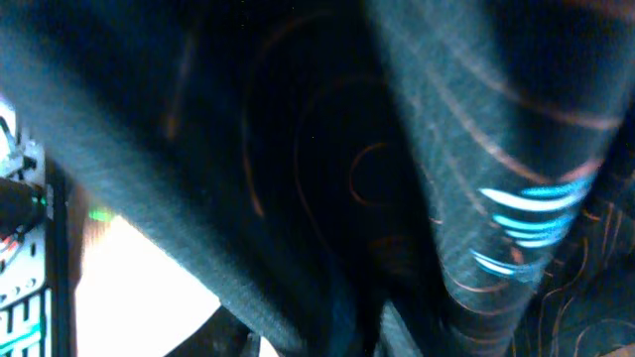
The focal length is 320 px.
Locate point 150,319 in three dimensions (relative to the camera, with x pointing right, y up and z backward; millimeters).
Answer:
(-154, -134, -299)

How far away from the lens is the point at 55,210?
1.197ft

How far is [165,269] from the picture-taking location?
1.029ft

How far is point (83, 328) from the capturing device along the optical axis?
1.034 ft

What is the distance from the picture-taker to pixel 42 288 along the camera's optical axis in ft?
1.051

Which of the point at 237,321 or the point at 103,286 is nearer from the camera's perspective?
the point at 237,321

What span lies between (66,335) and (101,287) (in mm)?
52

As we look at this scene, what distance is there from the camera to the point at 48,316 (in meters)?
0.312

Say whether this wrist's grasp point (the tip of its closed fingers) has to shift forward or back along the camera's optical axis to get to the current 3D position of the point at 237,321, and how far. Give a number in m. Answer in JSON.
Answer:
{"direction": "back", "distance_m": 0.027}

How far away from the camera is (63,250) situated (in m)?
0.352

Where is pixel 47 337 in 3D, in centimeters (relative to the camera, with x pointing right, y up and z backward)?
(-25.5, -15.4, -30.5)

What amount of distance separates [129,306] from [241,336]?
30.6cm

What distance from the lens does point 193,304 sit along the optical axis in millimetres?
292

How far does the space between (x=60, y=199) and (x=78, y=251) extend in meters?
0.073

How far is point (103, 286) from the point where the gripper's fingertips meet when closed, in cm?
32.6

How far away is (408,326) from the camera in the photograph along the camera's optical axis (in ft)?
0.212

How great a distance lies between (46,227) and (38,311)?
0.284 ft

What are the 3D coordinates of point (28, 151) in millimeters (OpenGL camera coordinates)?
(-349, 31, -389)

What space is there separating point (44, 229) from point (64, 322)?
10.2 centimetres

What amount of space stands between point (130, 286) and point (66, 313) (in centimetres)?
7.5

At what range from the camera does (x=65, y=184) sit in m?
0.392
